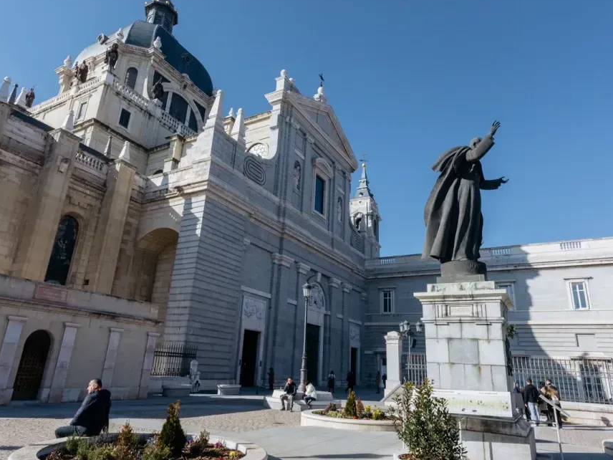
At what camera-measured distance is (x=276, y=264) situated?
23.7 meters

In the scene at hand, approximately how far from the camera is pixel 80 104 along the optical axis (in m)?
29.0

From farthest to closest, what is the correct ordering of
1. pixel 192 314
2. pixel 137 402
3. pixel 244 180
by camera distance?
1. pixel 244 180
2. pixel 192 314
3. pixel 137 402

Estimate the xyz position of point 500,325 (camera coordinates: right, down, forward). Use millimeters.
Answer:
(2728, 1349, 5972)

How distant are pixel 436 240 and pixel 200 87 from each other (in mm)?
36745

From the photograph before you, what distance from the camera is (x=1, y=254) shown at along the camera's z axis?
58.2ft

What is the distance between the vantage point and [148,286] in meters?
22.9

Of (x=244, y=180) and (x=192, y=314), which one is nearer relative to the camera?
(x=192, y=314)

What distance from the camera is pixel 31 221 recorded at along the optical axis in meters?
18.0

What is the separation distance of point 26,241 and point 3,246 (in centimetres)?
118

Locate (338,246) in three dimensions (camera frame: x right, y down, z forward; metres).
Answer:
(2.35, 1.25, 31.18)

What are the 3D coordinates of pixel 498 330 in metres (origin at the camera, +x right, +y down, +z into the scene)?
(2.69, 1.41, 5.95)

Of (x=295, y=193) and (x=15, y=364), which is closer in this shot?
(x=15, y=364)

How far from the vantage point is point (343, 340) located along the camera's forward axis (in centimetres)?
2948

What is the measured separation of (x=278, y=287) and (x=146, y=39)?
87.3 feet

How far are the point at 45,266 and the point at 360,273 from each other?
22.0 m

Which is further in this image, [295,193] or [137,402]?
[295,193]

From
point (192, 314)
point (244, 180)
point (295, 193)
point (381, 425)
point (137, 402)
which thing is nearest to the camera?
point (381, 425)

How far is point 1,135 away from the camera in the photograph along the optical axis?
57.9 feet

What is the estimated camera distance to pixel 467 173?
7.16 metres

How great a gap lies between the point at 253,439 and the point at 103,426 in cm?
308

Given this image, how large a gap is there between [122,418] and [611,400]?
59.2 ft

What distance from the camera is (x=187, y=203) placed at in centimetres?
2011
